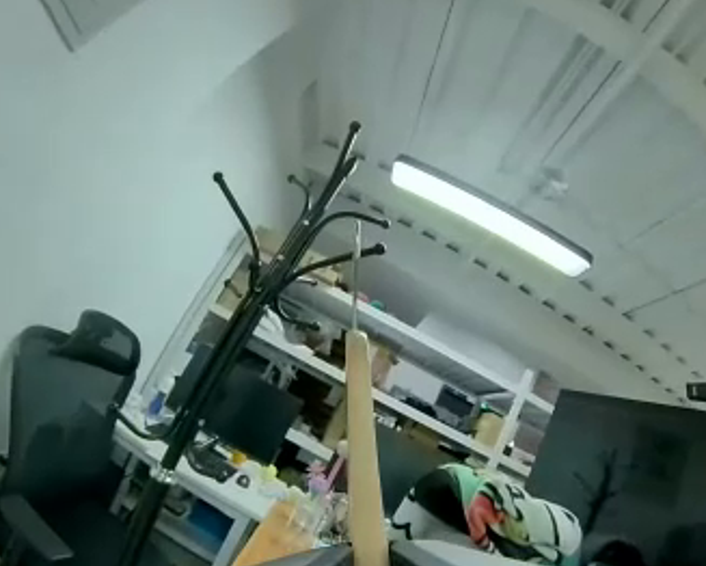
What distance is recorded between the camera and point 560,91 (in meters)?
1.364

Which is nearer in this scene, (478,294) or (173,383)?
(173,383)

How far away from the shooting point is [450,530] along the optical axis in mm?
481

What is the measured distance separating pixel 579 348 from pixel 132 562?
3.422m

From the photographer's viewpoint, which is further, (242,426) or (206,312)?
(206,312)

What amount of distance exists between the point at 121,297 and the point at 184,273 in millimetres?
456

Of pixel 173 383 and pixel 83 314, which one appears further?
pixel 173 383

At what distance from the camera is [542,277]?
2.503 m

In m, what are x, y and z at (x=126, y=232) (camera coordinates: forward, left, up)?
(1.131, 0.844, 0.225)

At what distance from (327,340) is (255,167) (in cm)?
139.8

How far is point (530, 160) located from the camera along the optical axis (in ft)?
5.812

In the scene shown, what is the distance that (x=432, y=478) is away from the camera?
55.6cm

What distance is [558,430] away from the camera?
992 millimetres

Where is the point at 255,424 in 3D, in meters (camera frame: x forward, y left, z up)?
(1.428, 0.479, -0.658)

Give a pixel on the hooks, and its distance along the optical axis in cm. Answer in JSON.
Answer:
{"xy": [318, 221], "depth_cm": 70.0}

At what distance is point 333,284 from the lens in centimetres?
195.0

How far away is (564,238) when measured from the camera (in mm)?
1557

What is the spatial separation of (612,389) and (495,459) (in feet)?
6.338
